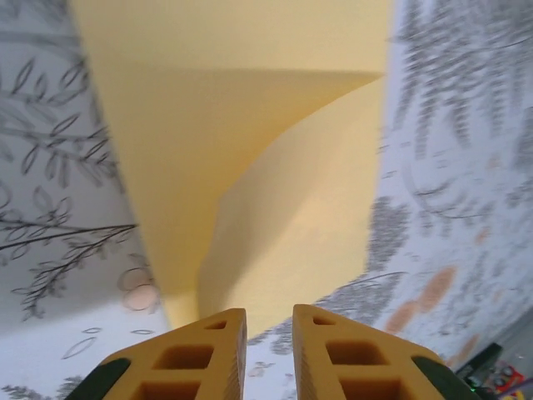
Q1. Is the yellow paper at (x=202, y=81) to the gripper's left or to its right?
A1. Left

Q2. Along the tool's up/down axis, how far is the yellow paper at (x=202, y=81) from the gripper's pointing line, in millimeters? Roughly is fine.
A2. Up: 63 millimetres

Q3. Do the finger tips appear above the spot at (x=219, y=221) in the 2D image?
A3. No

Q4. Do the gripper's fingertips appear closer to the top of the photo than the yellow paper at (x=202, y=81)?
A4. No

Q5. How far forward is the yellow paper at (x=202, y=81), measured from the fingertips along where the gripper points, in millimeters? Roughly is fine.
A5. Roughly 21 millimetres

